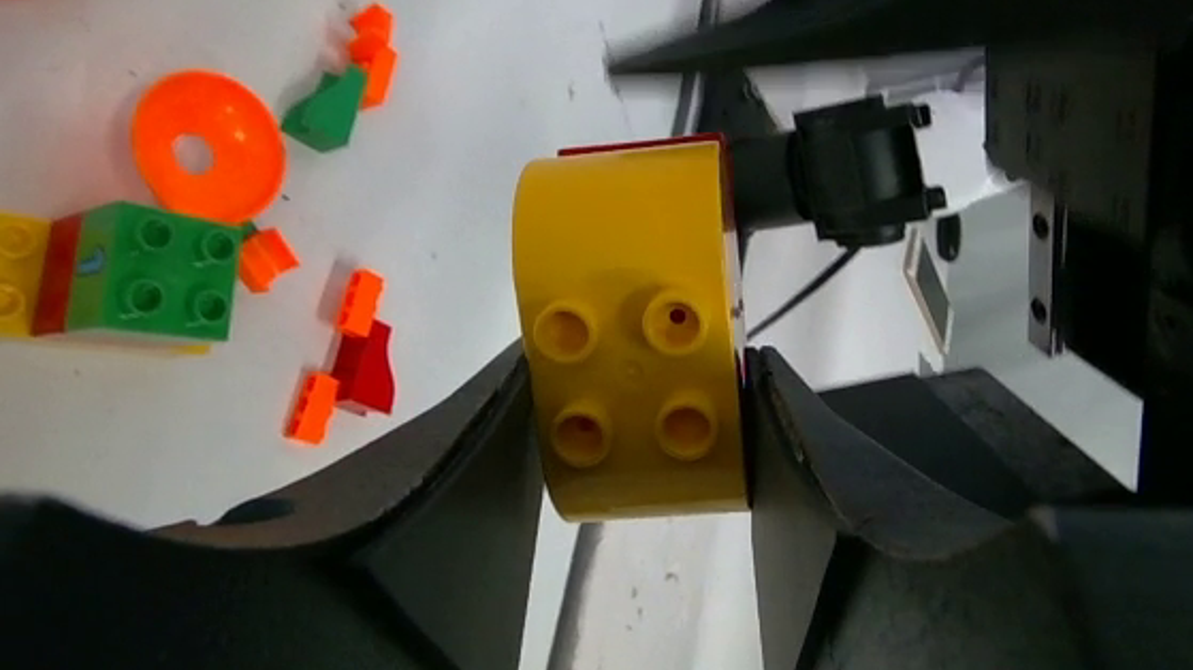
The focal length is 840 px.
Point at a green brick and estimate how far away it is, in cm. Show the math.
Location: (154, 272)
Opposite edges: (146, 333), (162, 213)
Size in the image = √((162 − 146)² + (333 − 213)²) = 121 px
True size ≈ 3.0 cm
Depth = focal length × true size / size in the image = 840 × 3.0 / 121 = 20.8 cm
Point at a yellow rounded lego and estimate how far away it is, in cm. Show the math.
Location: (624, 242)
Opposite edges: (617, 150), (644, 514)
Size in the image = √((644 − 617)² + (514 − 150)²) = 365 px
True size ≈ 5.7 cm
Depth = focal length × true size / size in the image = 840 × 5.7 / 365 = 13.1 cm
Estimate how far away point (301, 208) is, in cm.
30.6
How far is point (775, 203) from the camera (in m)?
0.525
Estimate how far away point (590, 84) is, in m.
0.468
